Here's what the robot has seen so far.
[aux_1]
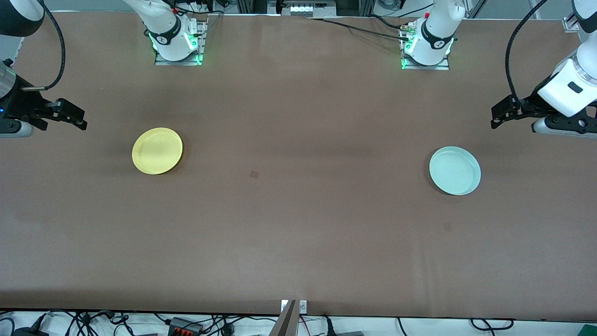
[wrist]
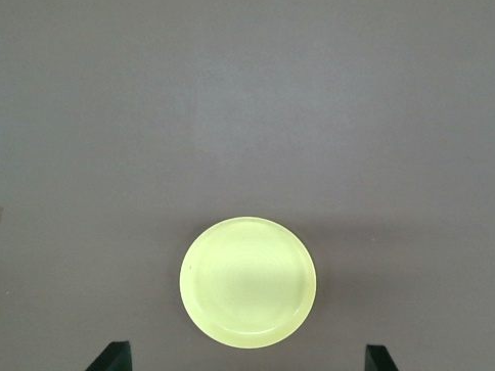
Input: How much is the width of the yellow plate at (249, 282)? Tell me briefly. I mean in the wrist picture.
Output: My estimate is 18.6 cm.
